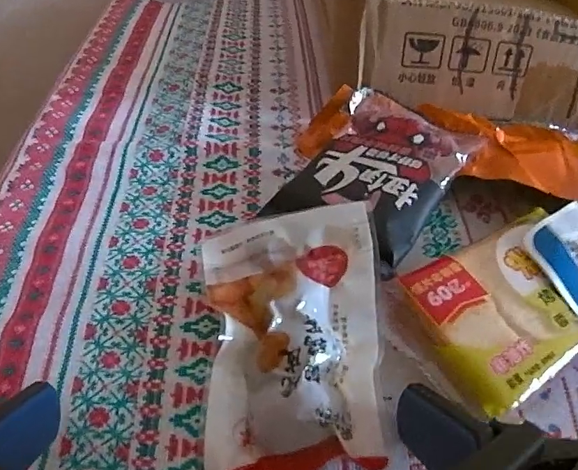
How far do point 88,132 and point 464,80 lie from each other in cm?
19.3

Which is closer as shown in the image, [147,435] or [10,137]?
[147,435]

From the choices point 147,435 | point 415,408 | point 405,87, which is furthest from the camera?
point 405,87

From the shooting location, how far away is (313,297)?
0.160 metres

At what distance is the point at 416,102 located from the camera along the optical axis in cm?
25.1

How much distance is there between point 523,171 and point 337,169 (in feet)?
0.264

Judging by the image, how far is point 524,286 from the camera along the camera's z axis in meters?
0.163

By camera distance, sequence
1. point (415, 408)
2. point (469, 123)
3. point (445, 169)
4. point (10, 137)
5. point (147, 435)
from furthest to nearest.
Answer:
point (10, 137) → point (469, 123) → point (445, 169) → point (147, 435) → point (415, 408)

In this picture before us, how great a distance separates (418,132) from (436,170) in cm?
2.2

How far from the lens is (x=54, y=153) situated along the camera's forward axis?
0.239 meters

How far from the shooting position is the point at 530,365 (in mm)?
142

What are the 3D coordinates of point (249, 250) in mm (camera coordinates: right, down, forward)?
(-14, 5, 181)

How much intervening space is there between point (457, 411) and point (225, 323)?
79 millimetres

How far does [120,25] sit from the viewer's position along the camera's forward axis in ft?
1.152

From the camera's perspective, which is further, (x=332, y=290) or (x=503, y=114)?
(x=503, y=114)

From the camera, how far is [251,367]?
15.1 centimetres

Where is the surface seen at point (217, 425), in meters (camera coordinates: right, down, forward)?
(-0.020, 0.056, 0.145)

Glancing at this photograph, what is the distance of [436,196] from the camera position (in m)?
0.190

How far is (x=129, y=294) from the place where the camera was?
18.1cm

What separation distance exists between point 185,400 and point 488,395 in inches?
3.63

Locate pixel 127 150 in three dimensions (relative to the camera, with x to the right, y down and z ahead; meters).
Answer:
(-0.076, -0.041, 0.237)

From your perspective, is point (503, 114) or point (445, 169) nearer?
point (445, 169)

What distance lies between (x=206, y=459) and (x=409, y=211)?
0.108 metres
